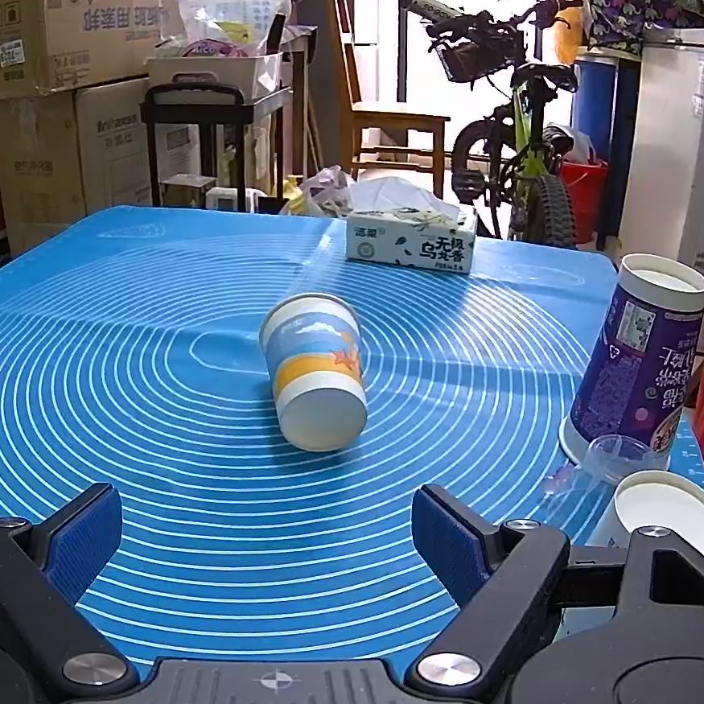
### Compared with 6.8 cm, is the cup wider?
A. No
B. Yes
A

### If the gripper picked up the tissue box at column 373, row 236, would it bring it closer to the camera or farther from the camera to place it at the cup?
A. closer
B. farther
A

